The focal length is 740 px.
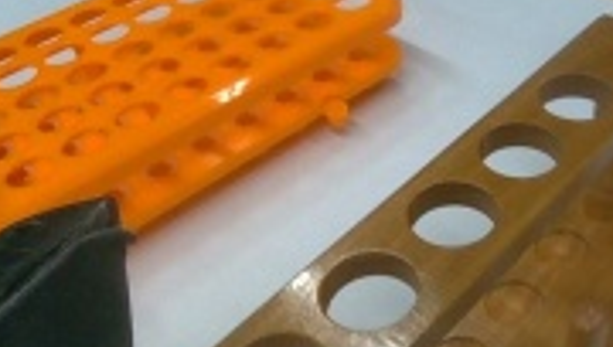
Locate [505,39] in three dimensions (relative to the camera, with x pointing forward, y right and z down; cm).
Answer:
(38.6, 10.7, -7.2)

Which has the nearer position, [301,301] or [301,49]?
[301,301]

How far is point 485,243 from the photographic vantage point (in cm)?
17.3

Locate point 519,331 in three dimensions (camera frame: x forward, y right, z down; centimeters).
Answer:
(23.3, 6.9, 5.2)

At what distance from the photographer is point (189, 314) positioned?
0.285 meters

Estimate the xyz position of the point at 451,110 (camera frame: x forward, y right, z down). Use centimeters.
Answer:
(34.9, 7.0, -3.0)

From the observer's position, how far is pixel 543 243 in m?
0.261

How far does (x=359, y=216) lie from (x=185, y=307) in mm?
77

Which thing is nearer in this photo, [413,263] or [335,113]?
[413,263]

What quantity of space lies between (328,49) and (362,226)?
0.514 feet

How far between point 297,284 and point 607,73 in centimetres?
11.5

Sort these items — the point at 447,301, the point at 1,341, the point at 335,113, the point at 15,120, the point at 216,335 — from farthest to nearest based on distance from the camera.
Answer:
the point at 335,113, the point at 15,120, the point at 216,335, the point at 447,301, the point at 1,341

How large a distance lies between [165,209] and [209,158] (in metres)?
0.028

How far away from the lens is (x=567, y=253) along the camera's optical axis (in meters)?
0.256

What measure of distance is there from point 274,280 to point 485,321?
0.087m

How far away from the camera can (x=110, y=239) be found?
3.33 inches

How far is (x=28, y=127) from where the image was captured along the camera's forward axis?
0.305 m

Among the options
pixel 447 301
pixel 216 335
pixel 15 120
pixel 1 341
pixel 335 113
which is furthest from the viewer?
pixel 335 113

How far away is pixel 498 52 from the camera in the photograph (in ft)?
1.240

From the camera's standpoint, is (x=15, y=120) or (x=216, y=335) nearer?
(x=216, y=335)

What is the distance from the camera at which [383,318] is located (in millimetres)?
267

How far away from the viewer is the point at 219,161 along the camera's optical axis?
1.038 ft

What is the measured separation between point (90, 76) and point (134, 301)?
105mm
